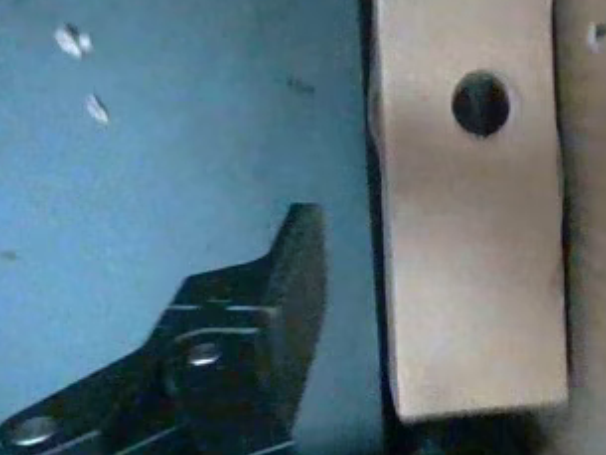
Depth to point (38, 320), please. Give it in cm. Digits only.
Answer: 29.5
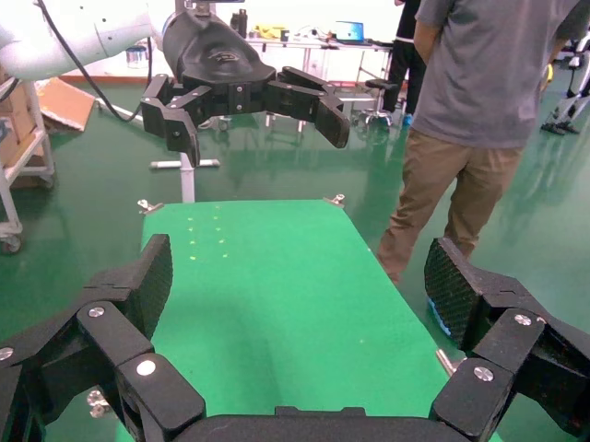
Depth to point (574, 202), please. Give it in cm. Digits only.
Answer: 299.2
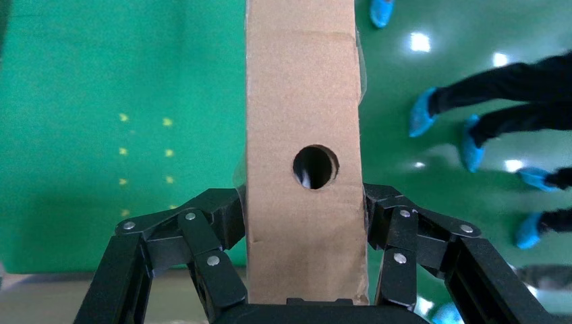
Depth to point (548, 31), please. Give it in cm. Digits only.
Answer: 100.2
